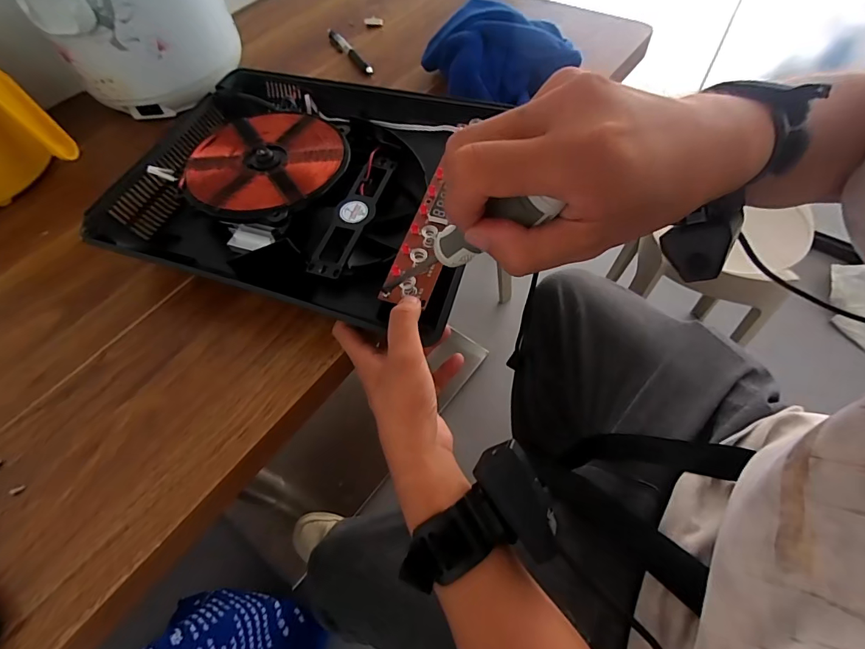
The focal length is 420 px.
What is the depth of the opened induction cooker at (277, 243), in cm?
41.8
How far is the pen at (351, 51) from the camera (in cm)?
60.9
